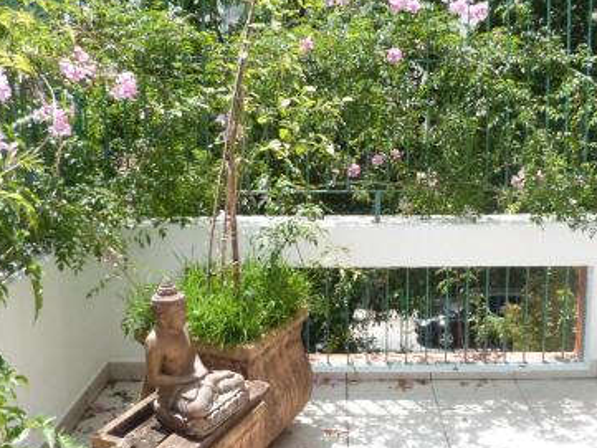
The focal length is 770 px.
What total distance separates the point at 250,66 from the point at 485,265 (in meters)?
1.51

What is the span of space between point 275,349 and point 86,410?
107cm

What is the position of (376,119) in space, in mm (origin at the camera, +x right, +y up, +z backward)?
(367, 491, -3581)

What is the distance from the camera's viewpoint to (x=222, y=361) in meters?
2.94

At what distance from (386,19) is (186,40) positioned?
37.0 inches

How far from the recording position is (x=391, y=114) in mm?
3597

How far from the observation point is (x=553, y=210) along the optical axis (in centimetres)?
356

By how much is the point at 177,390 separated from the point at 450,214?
1.79 meters

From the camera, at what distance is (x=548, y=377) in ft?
12.5

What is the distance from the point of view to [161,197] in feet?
11.5

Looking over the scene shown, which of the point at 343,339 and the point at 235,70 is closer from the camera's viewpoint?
the point at 235,70

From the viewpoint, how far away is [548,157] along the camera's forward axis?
3548mm

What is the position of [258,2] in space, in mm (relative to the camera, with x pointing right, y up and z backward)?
(-152, 858, -2973)

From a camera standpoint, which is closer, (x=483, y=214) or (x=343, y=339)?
(x=483, y=214)

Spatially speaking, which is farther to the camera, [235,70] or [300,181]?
[300,181]

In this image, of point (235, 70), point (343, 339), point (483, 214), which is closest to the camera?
point (235, 70)

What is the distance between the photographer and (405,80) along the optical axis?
3.60m

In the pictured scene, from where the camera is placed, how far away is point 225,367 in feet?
9.65

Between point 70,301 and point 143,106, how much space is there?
3.01 feet

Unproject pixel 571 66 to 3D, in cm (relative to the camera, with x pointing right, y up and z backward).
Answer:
(131, 76, -359)

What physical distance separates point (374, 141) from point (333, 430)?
52.7 inches

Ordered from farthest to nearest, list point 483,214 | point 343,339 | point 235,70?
1. point 343,339
2. point 483,214
3. point 235,70

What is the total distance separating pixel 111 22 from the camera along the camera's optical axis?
3330mm
